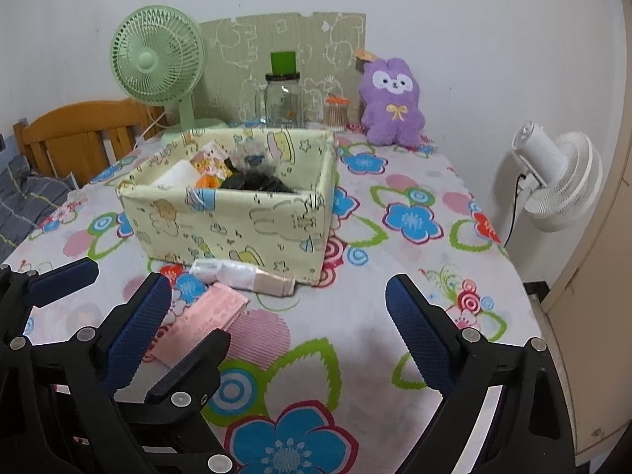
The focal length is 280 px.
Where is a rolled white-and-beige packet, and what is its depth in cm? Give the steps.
Position in the image: (242, 276)
Edge pixels: (190, 265), (294, 288)
Size in the image = sqrt((294 - 190)**2 + (288 - 265)**2) = 107 px
Physical size ~ 9.3 cm
Distance = focal length * physical size / size in the image = 280 * 9.3 / 107 = 24.3 cm
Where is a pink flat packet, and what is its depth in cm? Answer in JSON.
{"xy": [204, 318], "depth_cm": 21.1}
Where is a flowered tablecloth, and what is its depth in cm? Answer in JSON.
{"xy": [362, 307], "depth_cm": 22.1}
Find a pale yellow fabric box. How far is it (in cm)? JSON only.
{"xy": [236, 224], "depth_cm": 22.1}
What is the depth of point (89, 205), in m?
0.399
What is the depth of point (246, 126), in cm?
67.0
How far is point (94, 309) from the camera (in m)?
0.223
